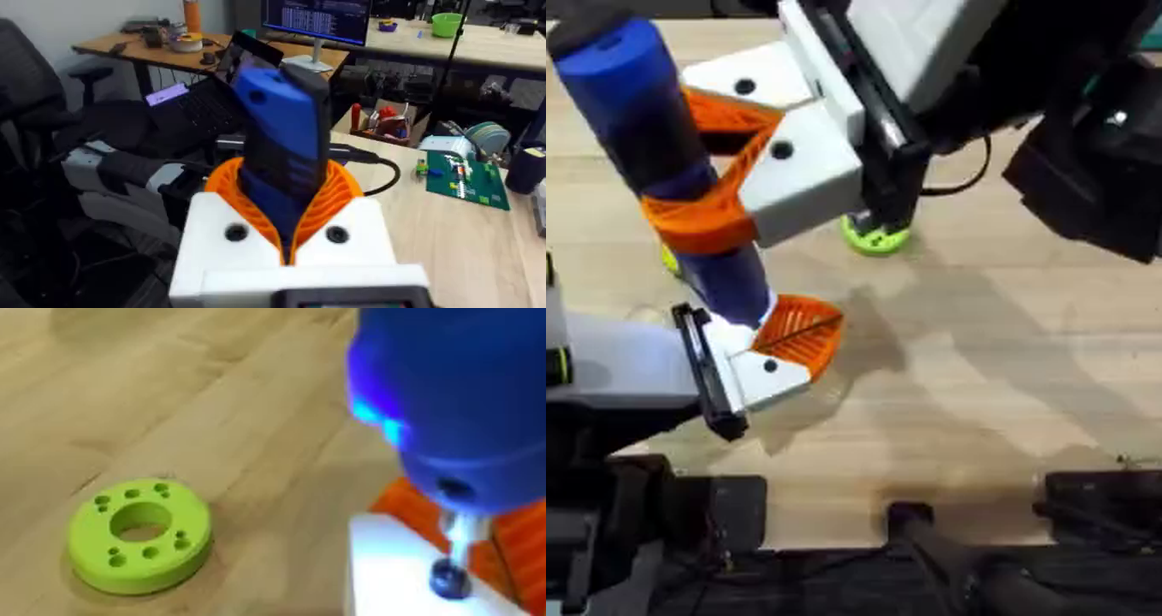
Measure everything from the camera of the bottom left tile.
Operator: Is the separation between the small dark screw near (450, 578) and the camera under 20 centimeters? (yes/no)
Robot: Yes.
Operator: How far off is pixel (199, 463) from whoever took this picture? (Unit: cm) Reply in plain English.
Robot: Pixel (199, 463) sits 45.3 centimeters from the camera.
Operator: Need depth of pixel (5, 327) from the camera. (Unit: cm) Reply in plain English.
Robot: The distance from the camera to pixel (5, 327) is 63.1 centimeters.
